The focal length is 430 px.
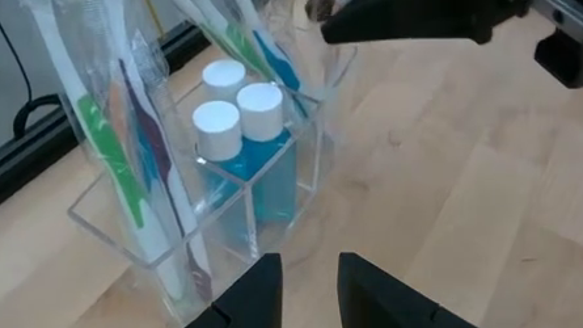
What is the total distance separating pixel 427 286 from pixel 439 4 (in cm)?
14.9

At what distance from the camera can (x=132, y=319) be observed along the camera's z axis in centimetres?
22.8

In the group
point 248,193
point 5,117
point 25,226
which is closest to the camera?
point 248,193

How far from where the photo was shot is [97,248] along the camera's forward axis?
258mm

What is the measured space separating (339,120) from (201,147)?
16.1 centimetres

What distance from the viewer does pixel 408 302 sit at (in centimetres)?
7.6

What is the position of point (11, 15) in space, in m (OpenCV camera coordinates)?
(-1.423, -0.754, 2.111)

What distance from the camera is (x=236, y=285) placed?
83 millimetres

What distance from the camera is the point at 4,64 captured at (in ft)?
5.980

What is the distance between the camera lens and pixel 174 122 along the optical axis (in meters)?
0.181

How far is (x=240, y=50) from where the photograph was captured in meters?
0.216

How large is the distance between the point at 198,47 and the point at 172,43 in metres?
0.024

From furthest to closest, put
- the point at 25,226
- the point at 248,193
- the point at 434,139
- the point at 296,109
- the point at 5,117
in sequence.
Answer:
the point at 5,117 → the point at 434,139 → the point at 25,226 → the point at 296,109 → the point at 248,193

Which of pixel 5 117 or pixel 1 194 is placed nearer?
pixel 1 194

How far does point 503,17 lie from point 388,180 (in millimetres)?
125

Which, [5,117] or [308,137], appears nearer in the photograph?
[308,137]

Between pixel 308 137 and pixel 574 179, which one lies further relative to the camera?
pixel 574 179

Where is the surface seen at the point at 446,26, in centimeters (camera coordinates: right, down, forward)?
(7.5, -6.6, 21.5)

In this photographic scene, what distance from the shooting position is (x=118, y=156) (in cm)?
17.0

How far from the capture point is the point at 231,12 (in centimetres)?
19.0

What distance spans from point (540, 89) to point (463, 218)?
0.159m

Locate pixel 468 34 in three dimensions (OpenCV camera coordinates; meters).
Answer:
(0.086, -0.063, 0.216)

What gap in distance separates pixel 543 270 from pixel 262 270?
8.84 inches
